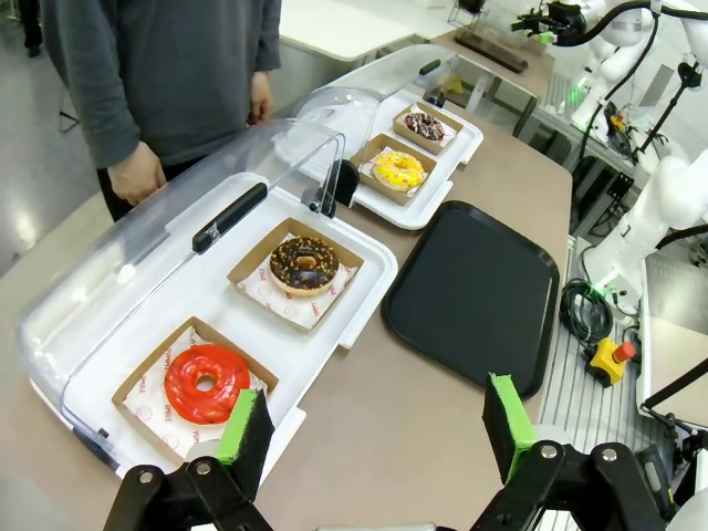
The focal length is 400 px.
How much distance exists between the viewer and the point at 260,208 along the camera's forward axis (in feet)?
1.971

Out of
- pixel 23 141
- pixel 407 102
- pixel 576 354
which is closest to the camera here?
pixel 576 354

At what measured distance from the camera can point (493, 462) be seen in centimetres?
44.9

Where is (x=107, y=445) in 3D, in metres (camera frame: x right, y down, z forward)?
(-0.246, 0.174, 0.322)

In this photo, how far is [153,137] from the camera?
0.626 metres

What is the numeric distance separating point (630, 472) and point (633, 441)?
847 millimetres

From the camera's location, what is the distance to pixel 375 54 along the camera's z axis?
1.246m

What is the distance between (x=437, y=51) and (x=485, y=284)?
555 millimetres

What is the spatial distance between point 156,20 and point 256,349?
0.506m

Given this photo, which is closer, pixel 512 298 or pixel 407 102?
pixel 512 298

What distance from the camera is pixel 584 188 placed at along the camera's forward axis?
6.174ft

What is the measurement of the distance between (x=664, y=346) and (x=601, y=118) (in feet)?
3.651

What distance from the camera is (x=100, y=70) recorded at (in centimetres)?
43.9

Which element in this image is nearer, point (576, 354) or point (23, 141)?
point (576, 354)

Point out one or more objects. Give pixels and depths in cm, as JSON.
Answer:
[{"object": "yellow donut", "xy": [399, 169], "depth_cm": 71.3}]

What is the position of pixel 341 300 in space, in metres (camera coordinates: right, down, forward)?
(-0.017, 0.039, 0.539)

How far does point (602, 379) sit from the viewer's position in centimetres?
73.7

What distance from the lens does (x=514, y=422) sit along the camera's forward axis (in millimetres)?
116
